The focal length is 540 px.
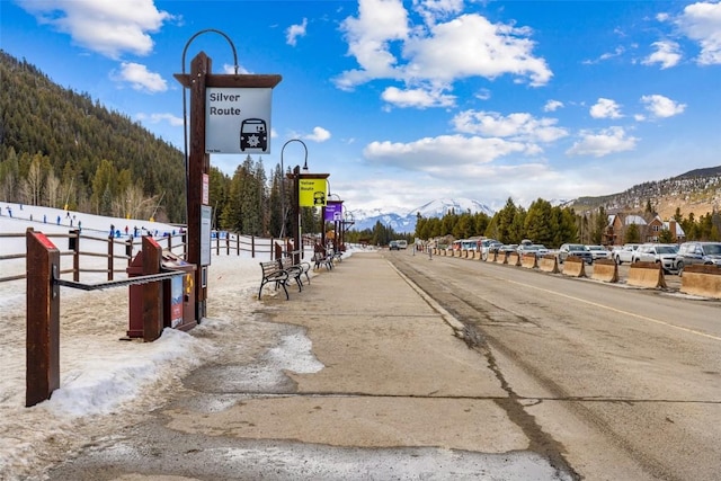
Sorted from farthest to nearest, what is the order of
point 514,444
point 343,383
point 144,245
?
point 144,245, point 343,383, point 514,444

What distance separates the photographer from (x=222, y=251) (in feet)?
156

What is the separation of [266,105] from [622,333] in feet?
24.8

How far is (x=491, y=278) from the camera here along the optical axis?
24469 mm

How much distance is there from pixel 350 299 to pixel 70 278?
9492 millimetres

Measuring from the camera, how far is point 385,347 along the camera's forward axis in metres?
8.21

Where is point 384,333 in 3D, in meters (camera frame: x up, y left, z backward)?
(-1.62, -0.42, -9.37)

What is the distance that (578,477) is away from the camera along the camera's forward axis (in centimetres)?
368

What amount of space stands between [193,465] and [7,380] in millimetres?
2807

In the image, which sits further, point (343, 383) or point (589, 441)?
point (343, 383)

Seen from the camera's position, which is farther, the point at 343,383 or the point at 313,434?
the point at 343,383

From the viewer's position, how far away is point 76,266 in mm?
14953

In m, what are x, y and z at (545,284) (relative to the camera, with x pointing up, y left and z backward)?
(-1.80, -7.58, -22.06)

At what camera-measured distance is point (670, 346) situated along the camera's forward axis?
8.60 meters

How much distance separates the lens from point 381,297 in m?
15.1

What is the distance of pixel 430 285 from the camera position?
20.2m

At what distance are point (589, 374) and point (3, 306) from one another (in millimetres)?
10754

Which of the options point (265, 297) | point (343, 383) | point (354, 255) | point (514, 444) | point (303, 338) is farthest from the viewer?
point (354, 255)

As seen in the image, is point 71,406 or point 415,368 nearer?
point 71,406

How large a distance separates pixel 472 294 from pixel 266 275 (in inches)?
265

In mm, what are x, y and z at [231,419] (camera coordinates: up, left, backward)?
(-1604, 1155, -4832)

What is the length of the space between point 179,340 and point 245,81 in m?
4.69

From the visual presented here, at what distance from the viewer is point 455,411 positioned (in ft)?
16.9
